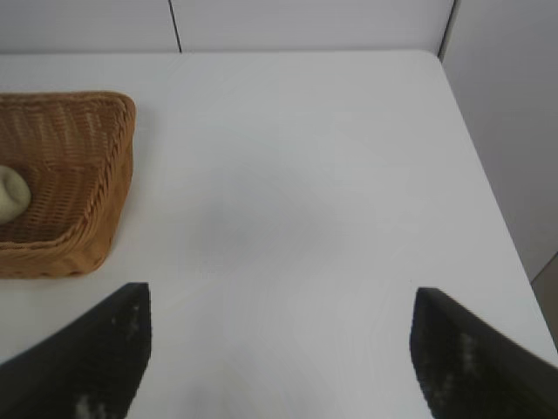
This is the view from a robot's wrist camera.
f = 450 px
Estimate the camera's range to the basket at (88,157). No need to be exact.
52 cm

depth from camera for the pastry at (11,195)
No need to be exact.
45 cm

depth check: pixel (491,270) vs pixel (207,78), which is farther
pixel (207,78)

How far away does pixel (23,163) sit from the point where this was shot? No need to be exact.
52 cm

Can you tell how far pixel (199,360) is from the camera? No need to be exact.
36 cm

